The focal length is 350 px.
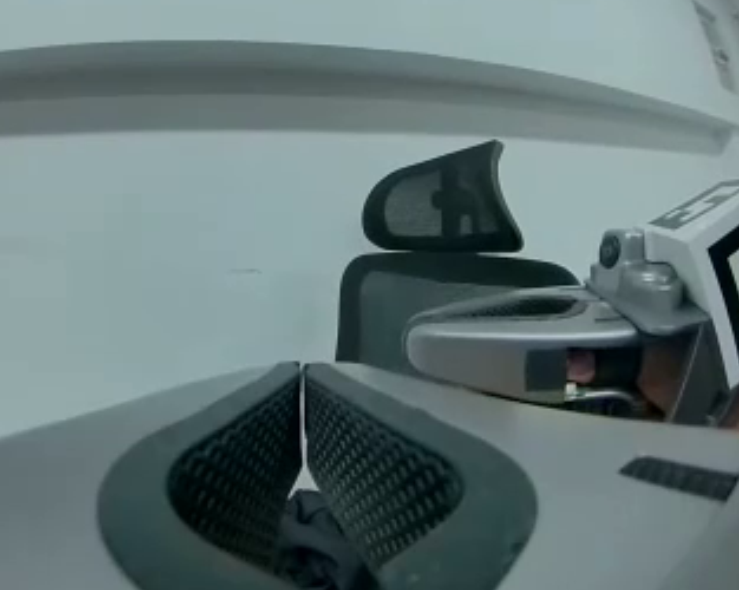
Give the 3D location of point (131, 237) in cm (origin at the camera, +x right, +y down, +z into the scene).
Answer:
(-52.5, -10.5, 67.4)

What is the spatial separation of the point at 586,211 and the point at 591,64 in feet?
1.58

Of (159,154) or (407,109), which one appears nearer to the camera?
(159,154)

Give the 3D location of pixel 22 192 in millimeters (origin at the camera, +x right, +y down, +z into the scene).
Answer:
(-787, -185, 556)

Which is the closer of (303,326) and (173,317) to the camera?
(173,317)

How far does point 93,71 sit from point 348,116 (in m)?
0.65

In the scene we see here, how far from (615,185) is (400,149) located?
3.007ft

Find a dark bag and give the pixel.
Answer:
(317, 560)

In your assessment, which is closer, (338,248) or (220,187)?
(220,187)

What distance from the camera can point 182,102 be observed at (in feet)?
2.16

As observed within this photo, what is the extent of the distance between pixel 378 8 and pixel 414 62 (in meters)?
0.16

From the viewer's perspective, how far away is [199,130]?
687mm

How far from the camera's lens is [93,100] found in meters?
0.58

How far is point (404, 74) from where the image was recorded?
0.80 meters

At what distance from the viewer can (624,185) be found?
1.24m

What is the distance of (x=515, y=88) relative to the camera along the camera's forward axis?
3.100 ft

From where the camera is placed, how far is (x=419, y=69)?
781mm

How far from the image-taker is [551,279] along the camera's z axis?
16.50 inches
